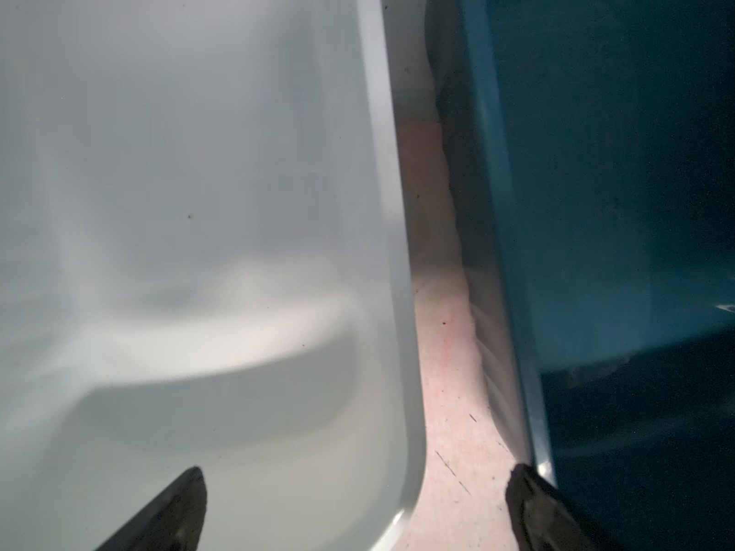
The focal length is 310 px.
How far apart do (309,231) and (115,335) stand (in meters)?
0.102

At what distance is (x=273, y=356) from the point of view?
0.473 feet

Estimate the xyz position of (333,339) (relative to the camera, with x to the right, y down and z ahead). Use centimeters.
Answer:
(-1.7, 2.9, 14.4)

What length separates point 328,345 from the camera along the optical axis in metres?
0.145

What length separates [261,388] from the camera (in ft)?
0.477

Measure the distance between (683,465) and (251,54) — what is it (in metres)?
0.252

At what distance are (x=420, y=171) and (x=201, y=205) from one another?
3.84 inches

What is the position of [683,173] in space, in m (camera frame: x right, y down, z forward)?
(0.139, -0.041, 0.146)

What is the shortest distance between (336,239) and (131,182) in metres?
0.091

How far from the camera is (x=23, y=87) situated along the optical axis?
12.9cm

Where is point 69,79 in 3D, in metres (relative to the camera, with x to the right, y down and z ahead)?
(-0.123, -0.075, 0.128)

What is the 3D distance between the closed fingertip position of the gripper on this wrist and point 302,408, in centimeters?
6.4

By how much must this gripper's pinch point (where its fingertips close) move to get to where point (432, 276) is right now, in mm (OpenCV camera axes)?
(34, -57, 56)

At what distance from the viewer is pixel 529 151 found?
14.2 centimetres

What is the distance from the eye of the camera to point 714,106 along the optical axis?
0.144 m

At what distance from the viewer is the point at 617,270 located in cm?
14.9

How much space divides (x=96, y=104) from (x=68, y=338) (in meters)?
0.099

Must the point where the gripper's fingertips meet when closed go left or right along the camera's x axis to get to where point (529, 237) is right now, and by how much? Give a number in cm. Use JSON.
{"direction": "right", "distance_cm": 7.8}

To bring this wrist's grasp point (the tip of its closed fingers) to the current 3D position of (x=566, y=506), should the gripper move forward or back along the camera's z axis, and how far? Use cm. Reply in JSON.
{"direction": "back", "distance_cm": 2.0}

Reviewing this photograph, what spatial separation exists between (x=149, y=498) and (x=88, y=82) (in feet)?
0.601

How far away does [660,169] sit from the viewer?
0.478ft

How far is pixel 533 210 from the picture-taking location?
0.144m
